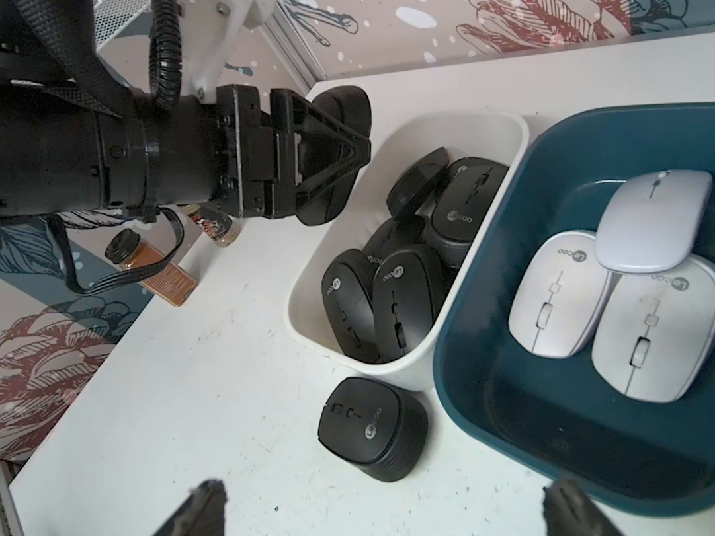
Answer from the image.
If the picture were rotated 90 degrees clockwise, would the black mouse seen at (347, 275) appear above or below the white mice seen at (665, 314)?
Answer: above
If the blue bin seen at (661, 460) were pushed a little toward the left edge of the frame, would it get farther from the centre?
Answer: no
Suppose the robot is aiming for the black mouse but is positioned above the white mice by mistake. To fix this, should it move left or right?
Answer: left
